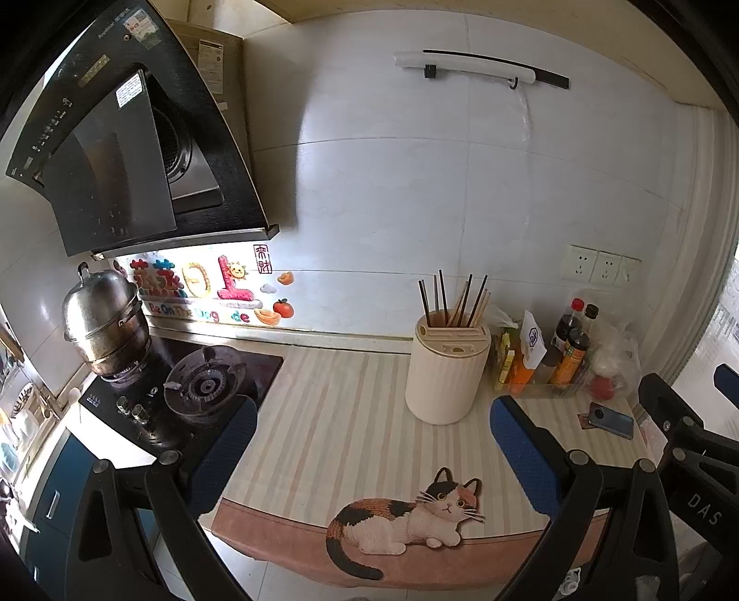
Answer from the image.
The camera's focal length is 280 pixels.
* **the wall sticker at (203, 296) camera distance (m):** 0.745
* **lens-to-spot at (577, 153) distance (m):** 0.391
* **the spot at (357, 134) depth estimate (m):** 0.457
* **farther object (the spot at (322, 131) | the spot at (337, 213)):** spot at (337, 213)
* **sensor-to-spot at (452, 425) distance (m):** 0.554
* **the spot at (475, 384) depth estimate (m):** 0.512
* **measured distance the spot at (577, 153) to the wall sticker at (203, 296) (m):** 1.031
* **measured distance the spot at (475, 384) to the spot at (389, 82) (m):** 0.598
